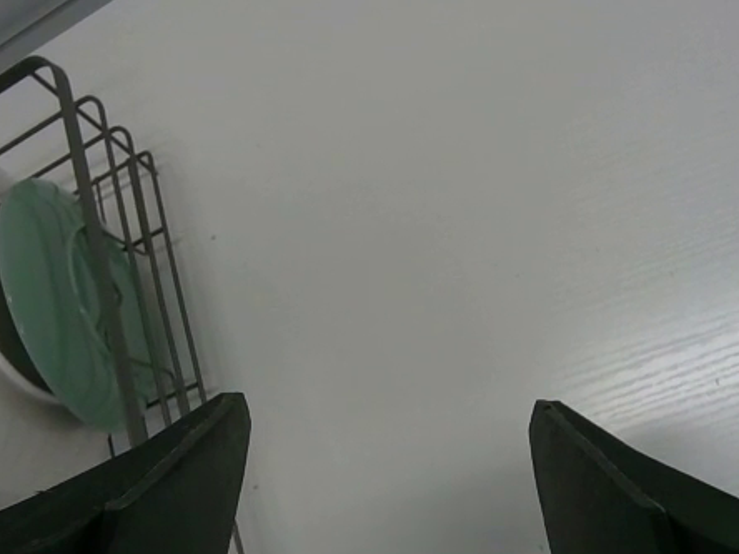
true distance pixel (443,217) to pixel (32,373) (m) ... 0.236
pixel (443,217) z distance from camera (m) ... 0.387
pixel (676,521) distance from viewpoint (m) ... 0.076
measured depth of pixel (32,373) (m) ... 0.336
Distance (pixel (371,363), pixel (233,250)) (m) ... 0.128
